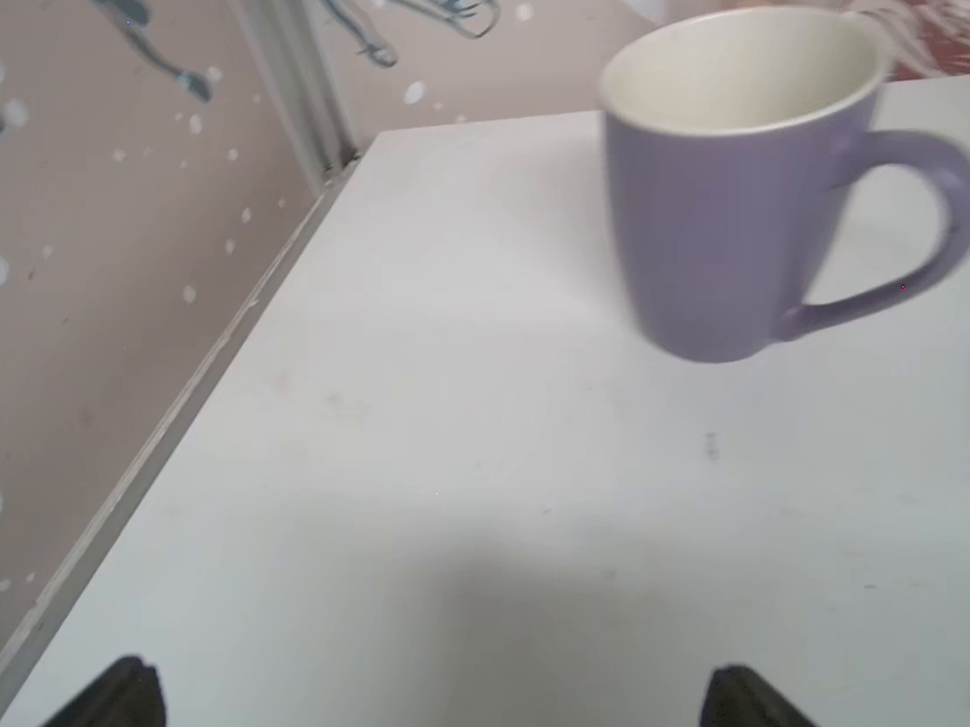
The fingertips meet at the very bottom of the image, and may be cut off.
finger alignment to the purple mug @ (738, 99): 112 mm to the right, then 71 mm up
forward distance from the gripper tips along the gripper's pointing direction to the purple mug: 174 mm
